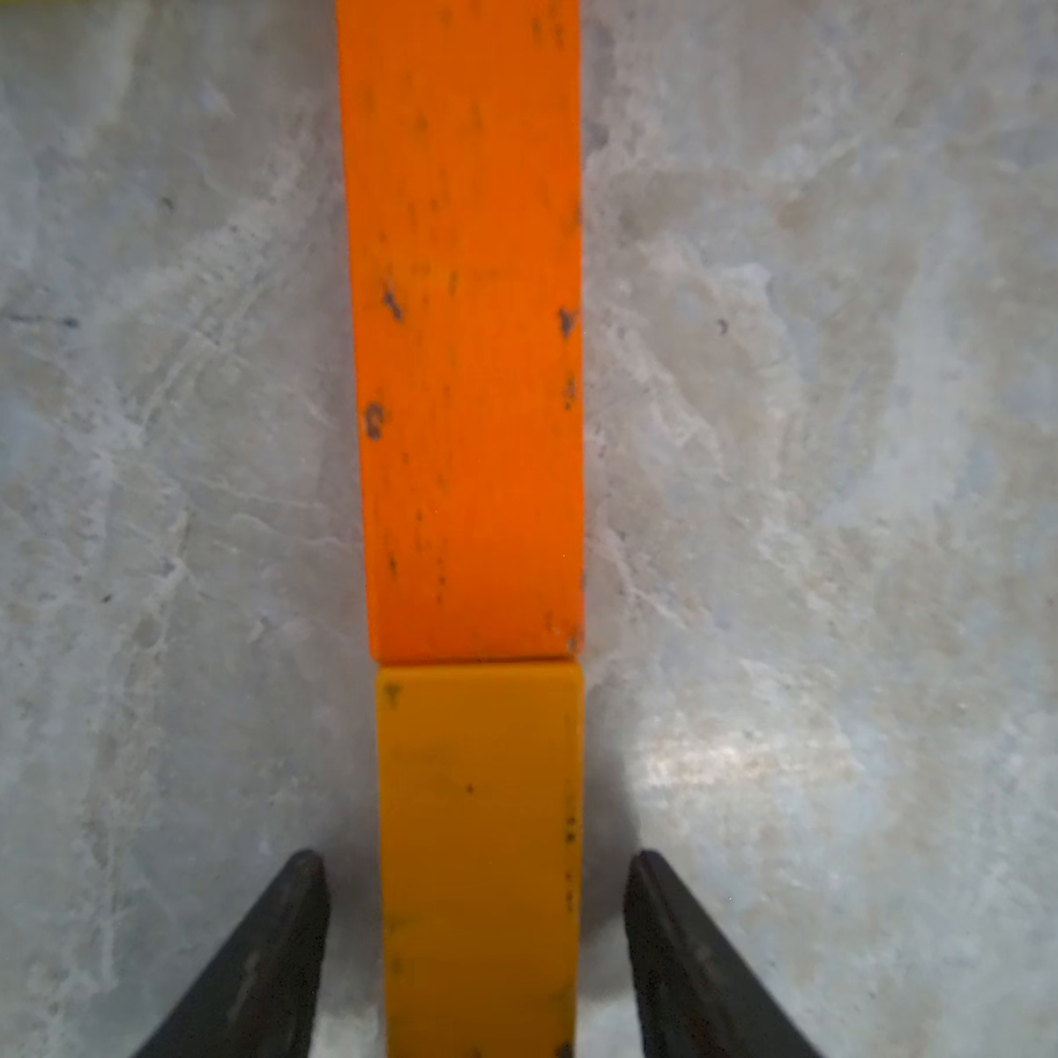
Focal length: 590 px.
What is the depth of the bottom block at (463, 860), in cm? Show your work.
Real size ≈ 2.8 cm
Edges: (381, 862), (582, 858)
Size in the image = √((582 − 381)² + (862 − 858)²) = 201 px
Depth = focal length × real size ÷ size in the image = 590 × 2.8 ÷ 201 = 8.2 cm
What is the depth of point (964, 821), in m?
0.098
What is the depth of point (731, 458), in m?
0.090
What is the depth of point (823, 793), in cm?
9.7
